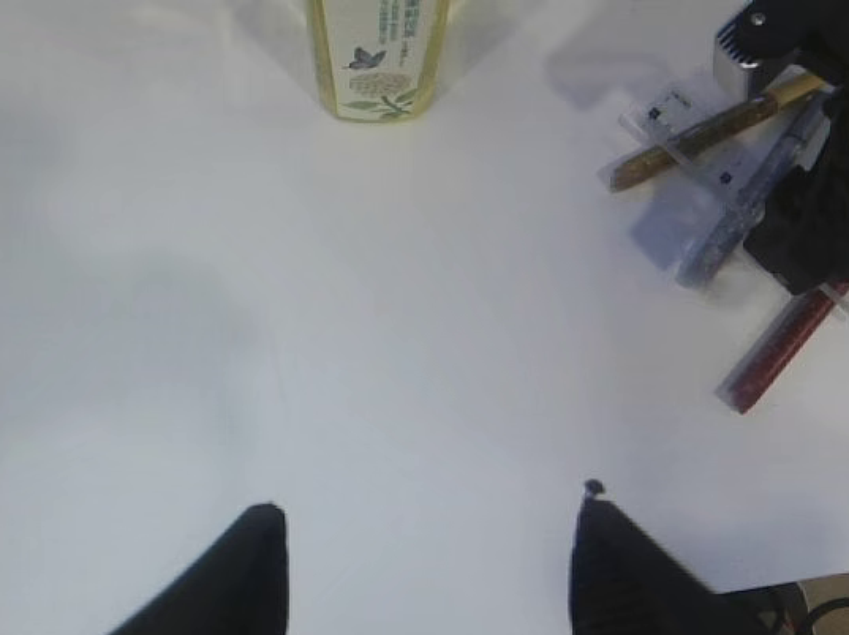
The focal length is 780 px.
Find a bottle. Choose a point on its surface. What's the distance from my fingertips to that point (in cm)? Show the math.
Where the fingertips would meet: pixel (430, 558), depth ≈ 12.0 cm
Bottle: pixel (377, 46), depth ≈ 32.6 cm
Ahead = object depth - fingertip depth = 32.6 - 12.0 = 20.6 cm
Right of the fingertips ≈ -1.8 cm
Down from the fingertips ≈ -16.0 cm
Straight-line distance = √(ahead² + right² + down²) = √(20.6² + (-1.8)² + (-16.0)²) = 26.1 cm
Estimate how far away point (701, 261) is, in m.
0.411
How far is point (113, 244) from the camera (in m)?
0.395
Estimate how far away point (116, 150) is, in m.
0.400
